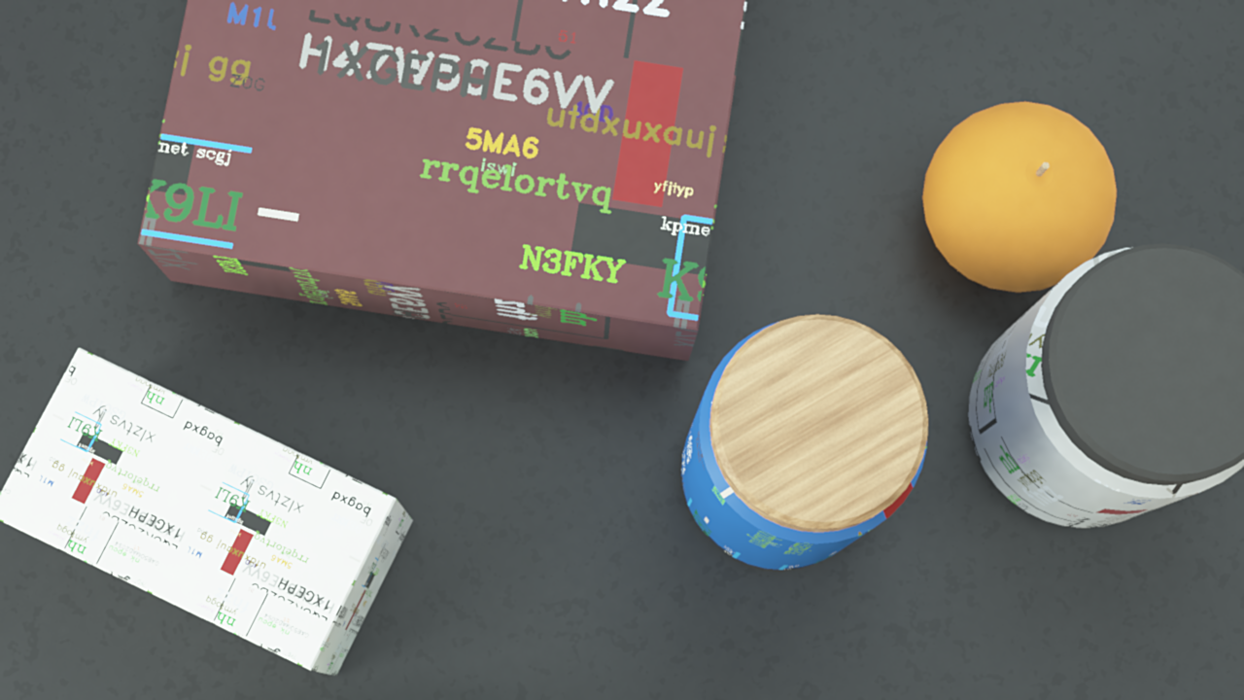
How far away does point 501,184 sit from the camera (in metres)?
0.71

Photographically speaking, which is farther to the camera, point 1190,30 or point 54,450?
point 1190,30

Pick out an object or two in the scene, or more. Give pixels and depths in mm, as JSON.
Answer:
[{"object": "box", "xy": [204, 513], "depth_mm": 676}]

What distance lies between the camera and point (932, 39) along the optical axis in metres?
0.79

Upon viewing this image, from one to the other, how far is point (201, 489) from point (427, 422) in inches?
4.27

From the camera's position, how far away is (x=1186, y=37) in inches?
31.33

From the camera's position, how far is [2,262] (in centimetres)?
76.6

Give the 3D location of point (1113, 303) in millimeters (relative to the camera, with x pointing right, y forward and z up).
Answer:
(161, 647, 15)

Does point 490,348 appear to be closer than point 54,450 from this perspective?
No

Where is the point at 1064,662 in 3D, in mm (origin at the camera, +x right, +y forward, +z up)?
(168, 747, -119)

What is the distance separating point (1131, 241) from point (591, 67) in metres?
0.23

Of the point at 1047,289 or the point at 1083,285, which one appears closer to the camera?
the point at 1083,285

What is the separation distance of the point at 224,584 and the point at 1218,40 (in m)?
0.45

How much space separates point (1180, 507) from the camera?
0.76 meters

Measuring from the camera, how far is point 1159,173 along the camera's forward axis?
0.79 meters

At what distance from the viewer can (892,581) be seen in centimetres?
75.1

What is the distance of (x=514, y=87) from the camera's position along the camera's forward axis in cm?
72.1

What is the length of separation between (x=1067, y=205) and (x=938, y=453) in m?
0.11
